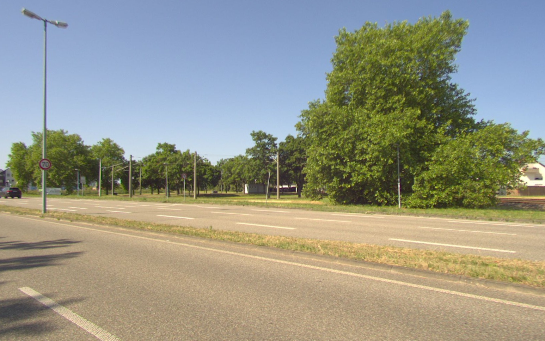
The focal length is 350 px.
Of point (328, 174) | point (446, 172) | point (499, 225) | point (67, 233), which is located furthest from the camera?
point (328, 174)

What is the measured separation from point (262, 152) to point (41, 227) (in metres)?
51.6

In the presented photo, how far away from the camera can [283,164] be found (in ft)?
218

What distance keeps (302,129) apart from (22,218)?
855 inches

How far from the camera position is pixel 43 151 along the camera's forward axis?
254 ft

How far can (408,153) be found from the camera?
1007 inches

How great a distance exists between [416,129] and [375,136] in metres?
3.20

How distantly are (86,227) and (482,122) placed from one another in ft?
112

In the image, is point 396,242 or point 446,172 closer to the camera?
point 396,242

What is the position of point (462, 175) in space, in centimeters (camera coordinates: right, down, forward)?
(1331, 34, 2483)

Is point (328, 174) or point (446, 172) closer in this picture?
point (446, 172)

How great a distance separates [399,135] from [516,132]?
1413 cm

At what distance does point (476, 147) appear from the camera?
30.0 meters

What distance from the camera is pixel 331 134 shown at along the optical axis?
29.2 m

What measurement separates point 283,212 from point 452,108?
672 inches

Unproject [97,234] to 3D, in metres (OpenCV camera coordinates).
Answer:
(-5.33, 1.90, 10.60)

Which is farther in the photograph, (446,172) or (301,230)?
(446,172)

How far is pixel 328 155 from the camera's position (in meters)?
27.8

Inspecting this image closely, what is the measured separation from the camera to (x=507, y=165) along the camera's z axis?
28.8 metres

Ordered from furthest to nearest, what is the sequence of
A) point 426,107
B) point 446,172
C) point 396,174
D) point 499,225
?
point 426,107
point 396,174
point 446,172
point 499,225

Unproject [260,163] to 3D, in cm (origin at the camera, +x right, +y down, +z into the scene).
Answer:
(-230, -133, 6630)

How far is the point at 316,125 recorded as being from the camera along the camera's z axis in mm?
28869

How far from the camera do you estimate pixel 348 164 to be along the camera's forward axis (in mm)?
27870
